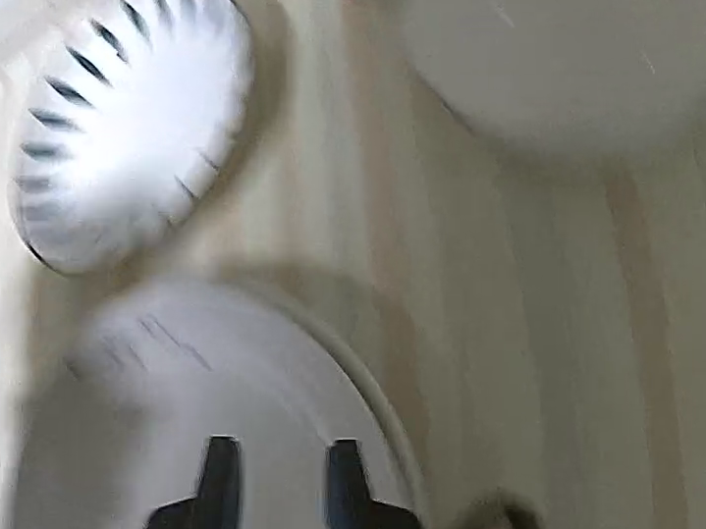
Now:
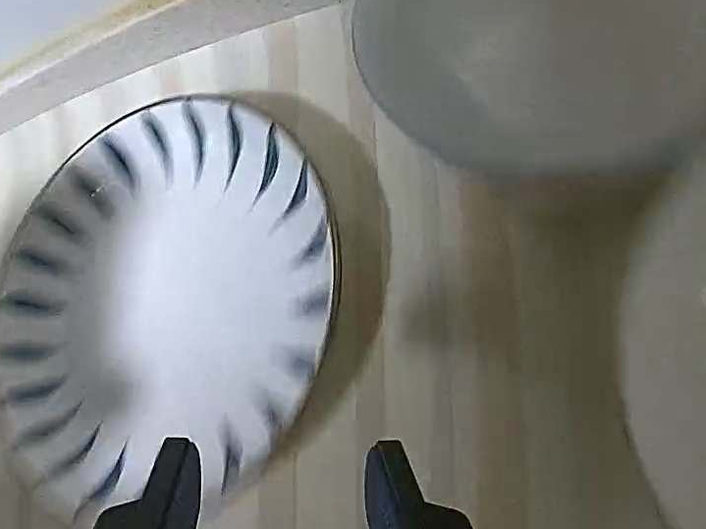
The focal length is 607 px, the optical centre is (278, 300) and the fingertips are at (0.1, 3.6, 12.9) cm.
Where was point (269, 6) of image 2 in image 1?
out of view
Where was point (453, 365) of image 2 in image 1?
[336, 109]
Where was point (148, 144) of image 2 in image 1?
[126, 17]
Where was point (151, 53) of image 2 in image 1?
out of view
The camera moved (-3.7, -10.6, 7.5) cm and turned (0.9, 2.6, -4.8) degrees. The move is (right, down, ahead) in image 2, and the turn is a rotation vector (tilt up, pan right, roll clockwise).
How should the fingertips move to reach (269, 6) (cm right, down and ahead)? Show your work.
Same point in image 1: out of view, so can't triangulate
Depth ≈ 25.7 cm
Right of the camera ≈ -0.4 cm
Down from the camera ≈ -13.6 cm
Offset = (right, down, depth) − fingertips = (-0.4, -13.6, 25.7) − (0.1, 3.6, 12.9) = (-0.5, -17.2, 12.8) cm
Between the fingers? no
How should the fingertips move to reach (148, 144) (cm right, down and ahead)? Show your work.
Same point in image 1: (126, 17)
Lens distortion: too large to triangulate
Depth ≈ 27.1 cm
Right of the camera ≈ -6.0 cm
Down from the camera ≈ -7.2 cm
Offset = (right, down, depth) − fingertips = (-6.0, -7.2, 27.1) − (0.1, 3.6, 12.9) = (-6.1, -10.8, 14.2) cm
Between the fingers? no
